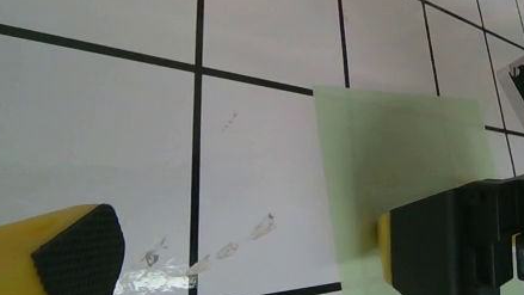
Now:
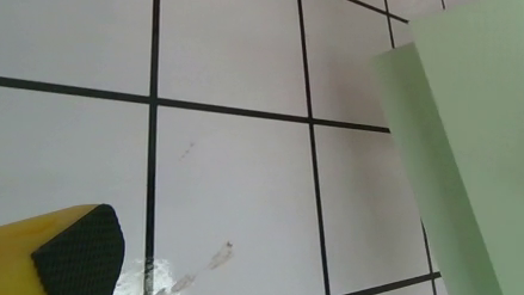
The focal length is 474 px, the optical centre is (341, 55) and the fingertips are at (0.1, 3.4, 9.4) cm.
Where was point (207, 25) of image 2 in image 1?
out of view
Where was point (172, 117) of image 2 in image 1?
[215, 87]
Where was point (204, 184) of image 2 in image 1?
[247, 155]
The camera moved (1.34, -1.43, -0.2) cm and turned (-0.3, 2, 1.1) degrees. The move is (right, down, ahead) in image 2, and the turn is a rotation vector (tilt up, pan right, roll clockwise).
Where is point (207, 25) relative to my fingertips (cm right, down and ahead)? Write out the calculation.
Match in image 1: out of view, so can't triangulate
Depth ~ 25.5 cm
Right of the camera = (x - centre x) * depth / focal length = (207 - 341) * 25.5 / 474 = -7.2 cm
Down from the camera = (y - centre y) * depth / focal length = (25 - 55) * 25.5 / 474 = -1.6 cm
From the fingertips = (right, down, depth) - fingertips = (-7.2, -1.6, 25.5) - (0.1, 3.4, 9.4) = (-7.3, -5.0, 16.1) cm
Between the fingers? no
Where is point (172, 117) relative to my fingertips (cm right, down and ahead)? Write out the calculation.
Match in image 1: (215, 87)
Lens distortion: small
With the camera's turn undone = (215, 87) rotated by (0.3, -2, -1.1) degrees = (198, 87)
Parallax in y = 87 - 117 = -30 px
Pixels from centre = 87 - 55 = 32 px
Depth = (focal length * move down - pixels from centre * move ahead) / parallax = (474 * (-1.43) - 32 * (-0.2)) / (-30) = (-677.82 - (-6.4)) / (-30) = -671.42 / (-30) = 22.4 cm
Right of the camera = (x - centre x) * depth / focal length = (172 - 341) * 22.4 / 474 = -8.0 cm
Down from the camera = (y - centre y) * depth / focal length = (117 - 55) * 22.4 / 474 = 2.9 cm
From the fingertips = (right, down, depth) - fingertips = (-8.0, 2.9, 22.4) - (0.1, 3.4, 9.4) = (-8.1, -0.5, 13.0) cm
Between the fingers? no
